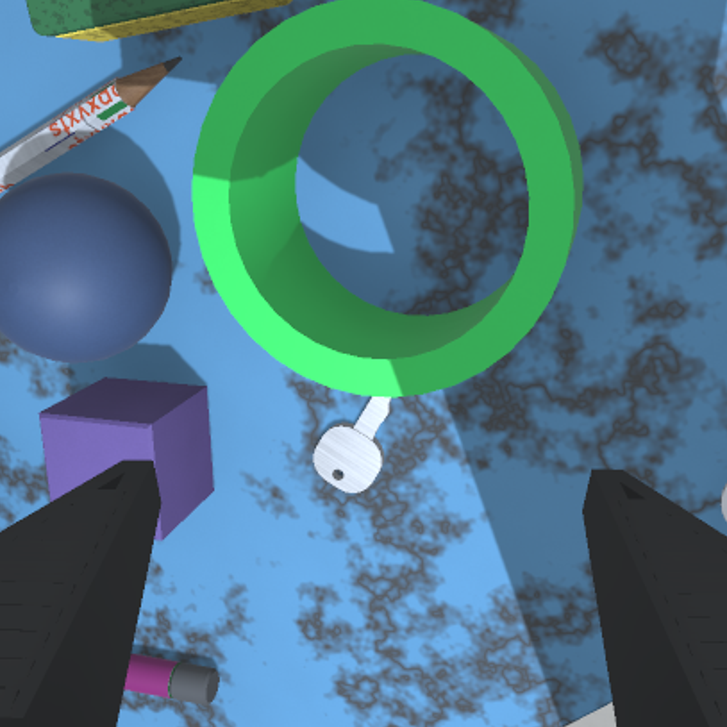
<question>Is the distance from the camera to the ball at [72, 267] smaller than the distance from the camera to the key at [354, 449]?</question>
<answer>yep</answer>
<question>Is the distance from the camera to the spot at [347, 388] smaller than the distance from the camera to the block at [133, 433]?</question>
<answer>yep</answer>
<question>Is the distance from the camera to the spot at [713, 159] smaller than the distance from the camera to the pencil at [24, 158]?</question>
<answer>yep</answer>
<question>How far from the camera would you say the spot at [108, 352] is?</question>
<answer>0.254 meters or so.</answer>
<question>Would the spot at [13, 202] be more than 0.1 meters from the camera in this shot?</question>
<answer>yep</answer>
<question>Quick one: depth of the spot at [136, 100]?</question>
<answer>About 0.262 meters.</answer>
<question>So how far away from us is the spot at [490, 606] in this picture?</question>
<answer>That's 0.285 meters.</answer>
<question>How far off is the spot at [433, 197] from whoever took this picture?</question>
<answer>That's 0.252 meters.</answer>
